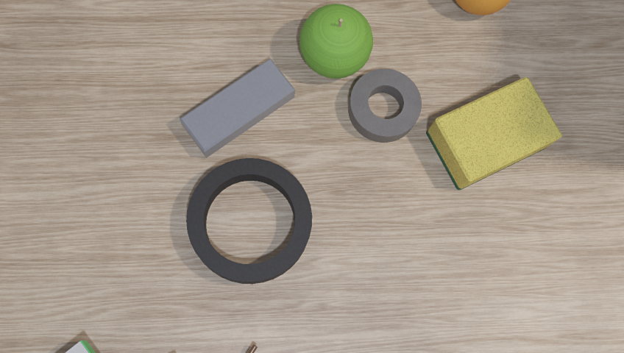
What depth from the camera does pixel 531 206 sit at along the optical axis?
59.3 cm

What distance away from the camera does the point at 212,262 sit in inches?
21.20

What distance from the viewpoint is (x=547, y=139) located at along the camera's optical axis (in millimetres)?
569

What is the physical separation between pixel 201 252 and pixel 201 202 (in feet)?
0.137

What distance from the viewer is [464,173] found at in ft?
1.832

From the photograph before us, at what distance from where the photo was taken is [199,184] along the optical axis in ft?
1.816

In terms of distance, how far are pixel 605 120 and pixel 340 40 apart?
0.870 ft

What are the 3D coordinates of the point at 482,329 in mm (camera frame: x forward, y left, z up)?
(564, -145, -130)

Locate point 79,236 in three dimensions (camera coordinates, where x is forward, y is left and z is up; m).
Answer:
(0.560, 0.197, -0.051)

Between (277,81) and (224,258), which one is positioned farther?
(277,81)

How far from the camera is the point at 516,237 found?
58.5cm

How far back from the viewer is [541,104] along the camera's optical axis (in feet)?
1.891

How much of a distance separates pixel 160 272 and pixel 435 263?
9.30 inches

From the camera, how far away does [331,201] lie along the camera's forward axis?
582 millimetres

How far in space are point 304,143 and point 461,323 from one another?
208 mm

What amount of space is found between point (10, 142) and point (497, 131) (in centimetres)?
42.3

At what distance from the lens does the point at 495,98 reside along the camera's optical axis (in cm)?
57.5

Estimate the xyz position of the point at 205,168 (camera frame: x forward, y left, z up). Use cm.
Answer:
(58.2, 9.4, 0.7)

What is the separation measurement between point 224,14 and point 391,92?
0.172m
